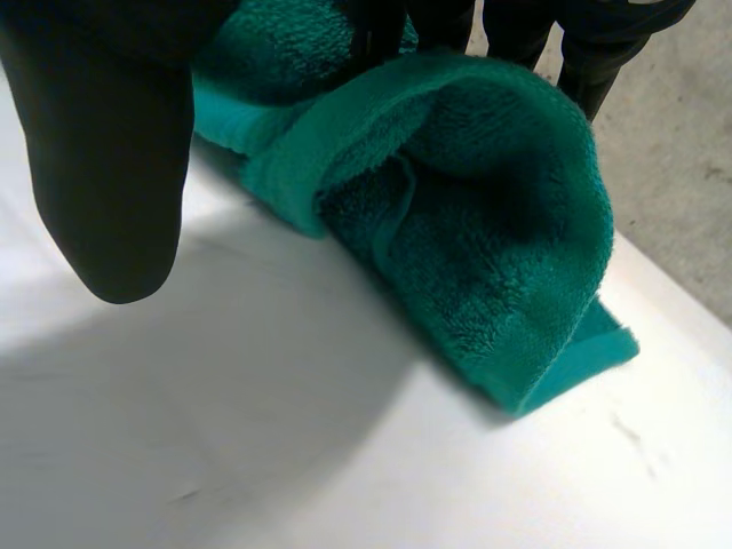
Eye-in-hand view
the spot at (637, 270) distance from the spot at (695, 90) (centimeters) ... 19.8
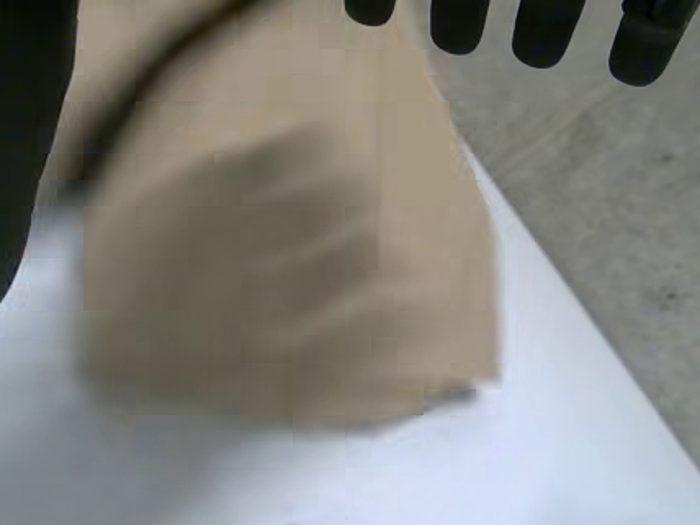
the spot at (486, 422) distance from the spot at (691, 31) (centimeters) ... 46.5
